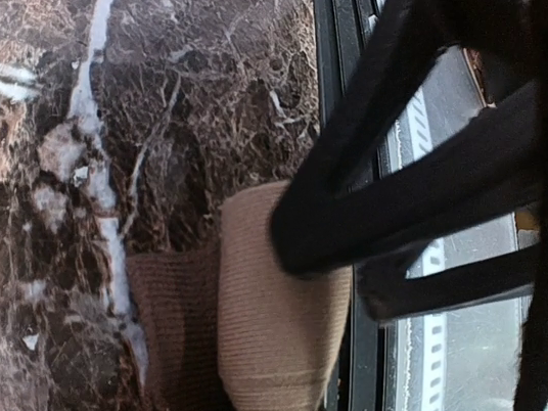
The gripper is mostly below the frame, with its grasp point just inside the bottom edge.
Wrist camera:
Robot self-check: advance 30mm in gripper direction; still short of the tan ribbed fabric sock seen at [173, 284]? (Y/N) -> N.
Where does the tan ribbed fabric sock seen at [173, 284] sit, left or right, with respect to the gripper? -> Left, that's it.
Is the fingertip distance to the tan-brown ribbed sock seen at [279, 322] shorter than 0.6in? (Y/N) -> N.
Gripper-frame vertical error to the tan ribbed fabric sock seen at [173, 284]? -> It's 35mm up in the gripper's frame.
